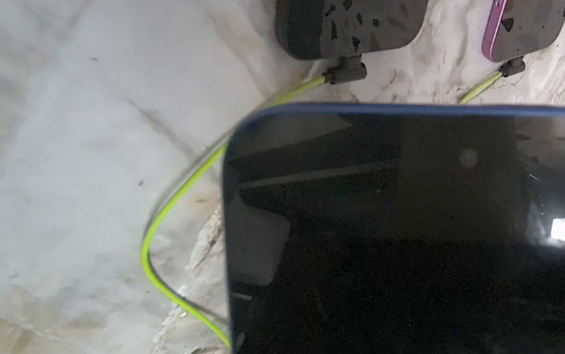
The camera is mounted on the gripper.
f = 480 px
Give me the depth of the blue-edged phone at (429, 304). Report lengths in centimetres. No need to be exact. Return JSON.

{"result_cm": 7}

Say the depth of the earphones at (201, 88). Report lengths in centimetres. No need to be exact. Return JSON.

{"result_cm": null}

